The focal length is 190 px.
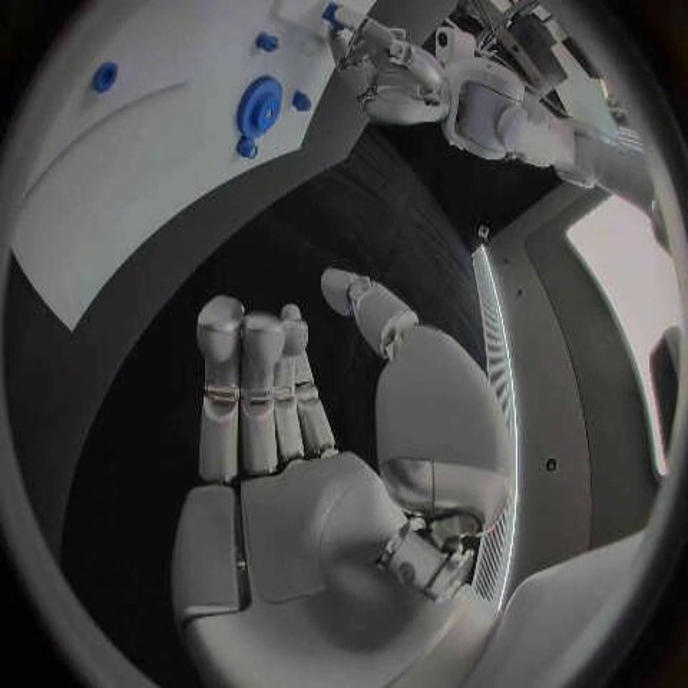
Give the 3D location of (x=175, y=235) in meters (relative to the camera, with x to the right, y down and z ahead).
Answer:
(-0.197, -0.105, 0.170)

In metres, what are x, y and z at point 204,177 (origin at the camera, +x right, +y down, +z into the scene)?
(-0.144, -0.144, 0.148)

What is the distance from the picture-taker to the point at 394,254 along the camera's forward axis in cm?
125.4

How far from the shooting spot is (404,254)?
52.25 inches

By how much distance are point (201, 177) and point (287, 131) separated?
0.15m

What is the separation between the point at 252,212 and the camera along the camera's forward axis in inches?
12.86

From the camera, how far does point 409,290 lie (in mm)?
1242

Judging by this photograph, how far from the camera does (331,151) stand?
17.77 inches

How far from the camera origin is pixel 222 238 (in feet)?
0.92

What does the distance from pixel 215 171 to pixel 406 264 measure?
1.34 metres

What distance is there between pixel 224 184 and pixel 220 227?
0.07 m

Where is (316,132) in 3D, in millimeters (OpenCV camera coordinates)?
(-46, -349, 306)

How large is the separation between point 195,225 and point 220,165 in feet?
0.25

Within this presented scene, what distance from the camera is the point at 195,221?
19.1cm

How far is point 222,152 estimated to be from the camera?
14.9 cm

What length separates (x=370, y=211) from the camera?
1232mm
